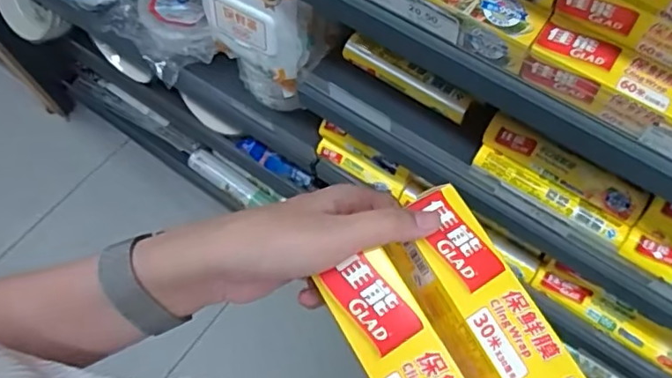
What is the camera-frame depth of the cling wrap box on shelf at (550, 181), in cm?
70.1
